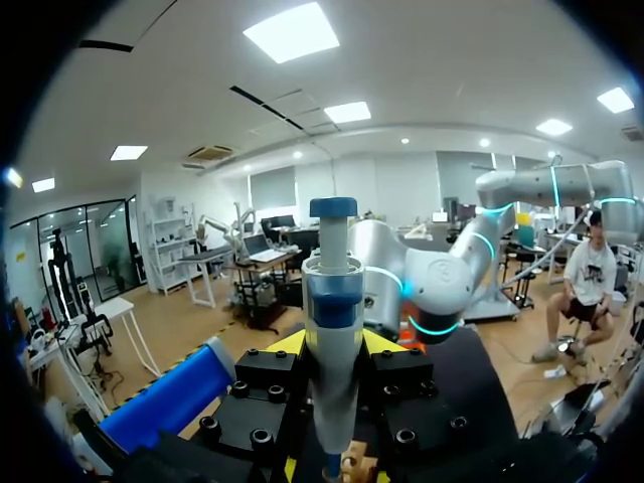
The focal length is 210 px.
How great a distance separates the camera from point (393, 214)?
493.6cm

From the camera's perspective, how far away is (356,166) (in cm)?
495.1

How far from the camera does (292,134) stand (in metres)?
3.37

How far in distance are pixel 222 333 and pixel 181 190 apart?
148.77 inches

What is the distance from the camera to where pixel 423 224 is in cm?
265.9

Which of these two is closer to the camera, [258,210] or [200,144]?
[200,144]

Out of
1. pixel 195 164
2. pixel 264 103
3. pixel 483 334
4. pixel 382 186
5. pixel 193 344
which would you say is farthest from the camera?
pixel 382 186

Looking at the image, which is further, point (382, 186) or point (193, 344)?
point (382, 186)

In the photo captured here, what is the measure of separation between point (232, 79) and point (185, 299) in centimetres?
339.7

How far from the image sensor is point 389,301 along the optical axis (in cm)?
25.2

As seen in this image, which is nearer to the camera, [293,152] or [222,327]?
[222,327]

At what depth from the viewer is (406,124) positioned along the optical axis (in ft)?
9.99

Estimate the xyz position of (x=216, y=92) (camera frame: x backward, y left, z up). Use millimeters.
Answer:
(-1539, 1219, 1688)

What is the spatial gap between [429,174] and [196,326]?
5422mm

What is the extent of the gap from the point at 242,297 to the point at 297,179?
12.412ft

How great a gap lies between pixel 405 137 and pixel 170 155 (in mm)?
4463

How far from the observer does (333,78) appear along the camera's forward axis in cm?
173.5

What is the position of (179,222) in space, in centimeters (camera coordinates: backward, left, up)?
(-390.7, 344.0, 64.6)

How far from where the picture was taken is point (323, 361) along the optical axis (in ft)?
0.30

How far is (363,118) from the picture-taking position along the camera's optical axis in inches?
109.62

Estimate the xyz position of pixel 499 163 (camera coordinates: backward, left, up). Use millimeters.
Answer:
(-3893, -4302, 2263)

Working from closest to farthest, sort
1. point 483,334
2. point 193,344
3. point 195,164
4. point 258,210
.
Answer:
point 483,334 → point 193,344 → point 195,164 → point 258,210

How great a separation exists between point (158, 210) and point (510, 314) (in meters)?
6.03
